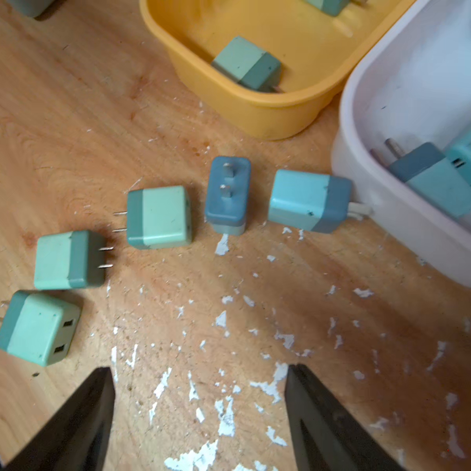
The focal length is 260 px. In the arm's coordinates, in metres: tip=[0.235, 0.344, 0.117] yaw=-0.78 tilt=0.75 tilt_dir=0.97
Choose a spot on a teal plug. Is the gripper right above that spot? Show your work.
Teal plug: at (35, 334)
Spot straight below the gripper: (222, 344)
Error right in the picture ≈ -0.131 m
Error up in the picture ≈ 0.005 m
Picture right, in the arm's axes = (cos(yaw), sin(yaw)) = (cos(-0.78), sin(-0.78)) = (0.711, -0.703)
Picture up, in the arm's axes = (-sin(yaw), cos(yaw)) = (0.703, 0.711)
Move = error right × picture right + error up × picture up = -0.131 × (0.711, -0.703) + 0.005 × (0.703, 0.711) = (-0.090, 0.096) m
New position = tip + move = (0.235, 0.344) + (-0.090, 0.096) = (0.145, 0.440) m
Distance to move = √((-0.090)² + 0.096²) = 0.132 m
Lined up (within 0.02 m)? 0.132 ≥ 0.02, so no
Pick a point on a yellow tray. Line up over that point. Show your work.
Yellow tray: at (318, 44)
Spot straight below the gripper: (222, 344)
Error right in the picture ≈ 0.085 m
Error up in the picture ≈ 0.228 m
Picture right, in the arm's axes = (cos(yaw), sin(yaw)) = (cos(-0.78), sin(-0.78)) = (0.711, -0.703)
Picture up, in the arm's axes = (-sin(yaw), cos(yaw)) = (0.703, 0.711)
Move = error right × picture right + error up × picture up = 0.085 × (0.711, -0.703) + 0.228 × (0.703, 0.711) = (0.221, 0.102) m
New position = tip + move = (0.235, 0.344) + (0.221, 0.102) = (0.456, 0.446) m
Distance to move = √(0.221² + 0.102²) = 0.243 m
Lined up before moving (within 0.02 m)? 0.243 ≥ 0.02, so no
